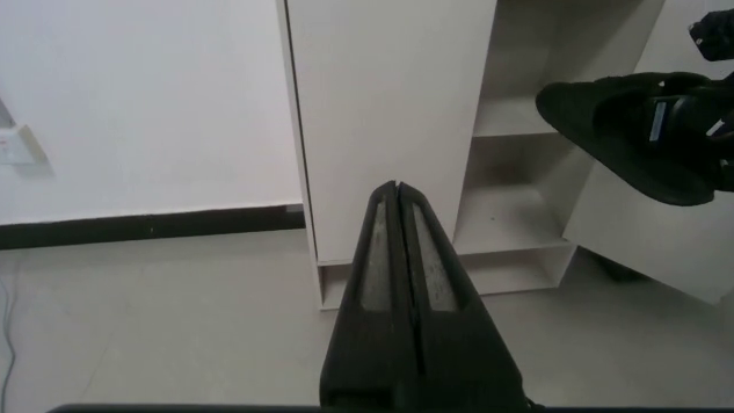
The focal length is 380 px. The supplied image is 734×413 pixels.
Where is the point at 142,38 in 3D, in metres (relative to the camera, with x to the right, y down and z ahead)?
(-0.353, -0.263, 0.592)

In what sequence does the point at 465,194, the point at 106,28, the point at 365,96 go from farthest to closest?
the point at 465,194, the point at 106,28, the point at 365,96

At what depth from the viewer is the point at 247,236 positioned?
81.0cm

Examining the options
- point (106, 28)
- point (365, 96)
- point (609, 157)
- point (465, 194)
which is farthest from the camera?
point (465, 194)

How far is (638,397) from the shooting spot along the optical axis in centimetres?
59.9

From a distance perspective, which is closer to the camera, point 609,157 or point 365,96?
point 609,157

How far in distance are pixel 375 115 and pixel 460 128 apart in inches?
4.53

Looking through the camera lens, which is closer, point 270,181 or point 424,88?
point 424,88

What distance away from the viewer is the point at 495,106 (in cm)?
62.7

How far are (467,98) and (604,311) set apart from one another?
53.8 centimetres

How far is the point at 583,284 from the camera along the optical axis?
29.97 inches

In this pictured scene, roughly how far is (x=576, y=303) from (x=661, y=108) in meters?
0.534

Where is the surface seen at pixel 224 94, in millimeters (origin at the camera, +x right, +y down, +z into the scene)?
(-244, -192, 650)

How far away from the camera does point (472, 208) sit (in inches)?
28.20

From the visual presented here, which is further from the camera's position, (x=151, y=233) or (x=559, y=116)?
(x=151, y=233)

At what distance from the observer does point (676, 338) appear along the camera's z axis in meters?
0.681

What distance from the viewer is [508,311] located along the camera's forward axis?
27.99 inches

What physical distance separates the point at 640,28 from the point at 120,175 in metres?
0.851

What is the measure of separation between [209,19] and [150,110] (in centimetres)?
19.1

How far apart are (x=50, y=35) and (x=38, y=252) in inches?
17.34

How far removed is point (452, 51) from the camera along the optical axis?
0.426 metres

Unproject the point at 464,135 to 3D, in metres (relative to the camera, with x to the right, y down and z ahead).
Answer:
(0.127, -0.093, 0.495)

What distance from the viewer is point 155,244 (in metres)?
0.787
